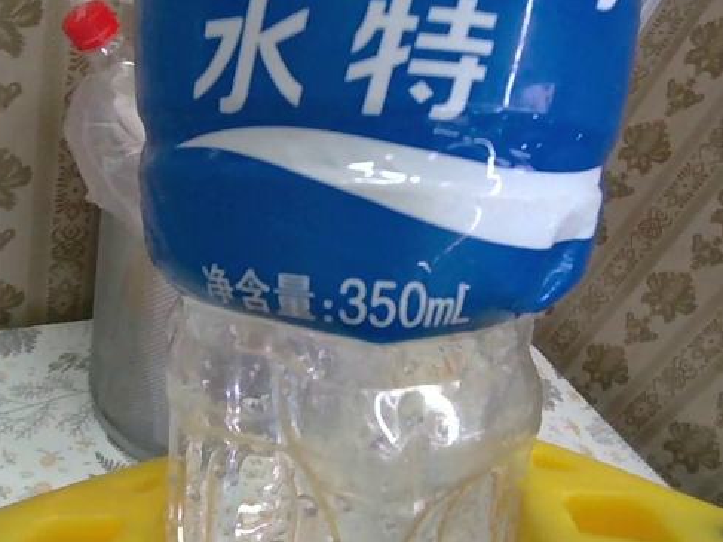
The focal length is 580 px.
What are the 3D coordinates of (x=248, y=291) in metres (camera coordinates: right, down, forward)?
(-0.012, 0.002, 0.060)

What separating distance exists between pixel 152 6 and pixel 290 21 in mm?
18

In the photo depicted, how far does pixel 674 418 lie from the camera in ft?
2.550

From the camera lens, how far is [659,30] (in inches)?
29.07

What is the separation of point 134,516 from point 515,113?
6.4cm

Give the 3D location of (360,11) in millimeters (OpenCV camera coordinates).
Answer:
(0, -24, 54)

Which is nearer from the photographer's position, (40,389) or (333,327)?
(333,327)

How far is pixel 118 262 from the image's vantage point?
15.19 inches

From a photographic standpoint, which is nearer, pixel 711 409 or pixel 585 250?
pixel 585 250

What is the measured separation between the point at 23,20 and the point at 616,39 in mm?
440

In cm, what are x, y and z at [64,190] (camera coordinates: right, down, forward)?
(-25.9, -7.0, 48.5)

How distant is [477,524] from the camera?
0.068m

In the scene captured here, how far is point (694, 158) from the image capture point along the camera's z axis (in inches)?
28.59

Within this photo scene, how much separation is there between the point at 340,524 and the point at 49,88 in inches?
18.16

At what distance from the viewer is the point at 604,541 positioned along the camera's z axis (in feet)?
0.211

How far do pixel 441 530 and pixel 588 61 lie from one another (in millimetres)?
54

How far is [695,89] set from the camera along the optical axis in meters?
0.717

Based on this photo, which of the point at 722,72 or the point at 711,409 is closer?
the point at 722,72

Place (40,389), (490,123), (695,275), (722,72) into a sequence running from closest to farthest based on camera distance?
(490,123), (40,389), (722,72), (695,275)

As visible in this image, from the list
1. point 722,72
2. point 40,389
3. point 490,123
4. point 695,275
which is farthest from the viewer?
point 695,275

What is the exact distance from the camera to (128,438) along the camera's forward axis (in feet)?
1.543

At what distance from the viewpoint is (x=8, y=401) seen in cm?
47.1

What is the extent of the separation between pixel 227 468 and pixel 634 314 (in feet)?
2.727
